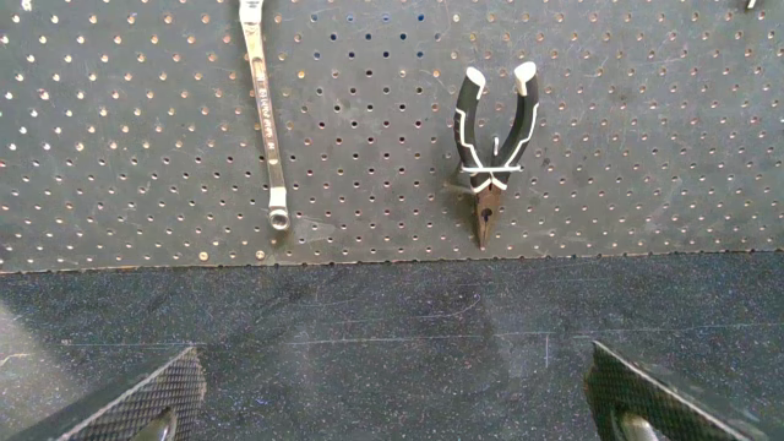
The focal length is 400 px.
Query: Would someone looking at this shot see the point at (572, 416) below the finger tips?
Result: Yes.
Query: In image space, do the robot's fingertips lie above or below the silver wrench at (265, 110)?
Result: Below.
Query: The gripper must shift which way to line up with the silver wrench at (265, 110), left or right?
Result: Left.
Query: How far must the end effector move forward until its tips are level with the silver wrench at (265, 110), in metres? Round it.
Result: 0.23 metres.
